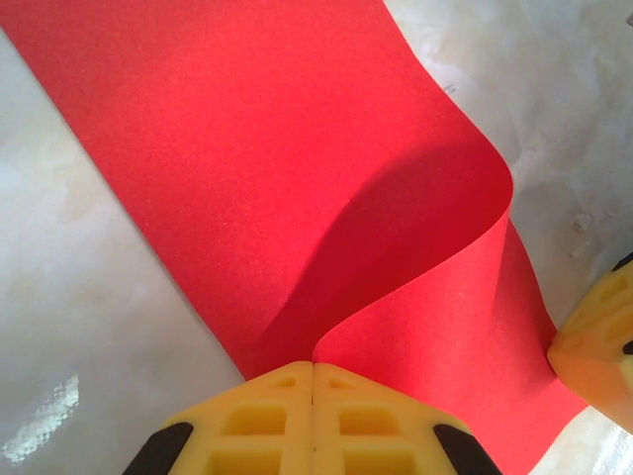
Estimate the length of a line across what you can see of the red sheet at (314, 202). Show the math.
Actual span ≈ 9.7 cm
Opposite edges: (185, 293), (452, 105)
Span in pixels = sqrt((452 - 185)^2 + (293 - 105)^2) = 327 px
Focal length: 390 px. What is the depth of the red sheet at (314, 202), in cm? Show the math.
Depth = focal length * actual span / span in pixels = 390 * 9.7 / 327 = 11.6 cm
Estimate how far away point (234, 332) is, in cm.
10.1
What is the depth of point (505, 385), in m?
0.125
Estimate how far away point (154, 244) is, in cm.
9.6
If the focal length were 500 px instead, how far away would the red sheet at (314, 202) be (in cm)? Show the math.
Depth = focal length * actual span / span in pixels = 500 * 9.7 / 327 = 14.8 cm
